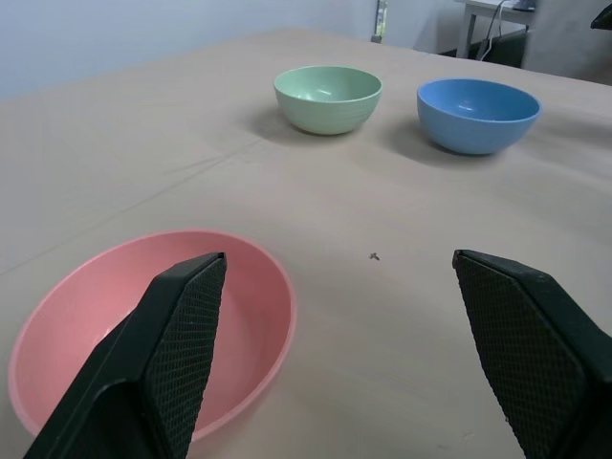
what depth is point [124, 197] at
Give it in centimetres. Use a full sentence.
In camera coordinates, point [124, 197] has a depth of 35.9 cm.

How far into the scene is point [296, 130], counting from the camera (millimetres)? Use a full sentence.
Point [296, 130] lies at roughly 468 mm from the camera.

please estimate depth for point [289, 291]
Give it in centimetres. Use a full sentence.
The estimated depth of point [289, 291] from the camera is 20.7 cm.

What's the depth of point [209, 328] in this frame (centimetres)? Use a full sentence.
From the viewpoint of this photo, point [209, 328] is 8.9 cm away.

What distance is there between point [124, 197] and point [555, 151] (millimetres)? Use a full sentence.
Measured point to point, point [124, 197] and point [555, 151] are 471 mm apart.

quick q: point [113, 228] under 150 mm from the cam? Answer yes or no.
no

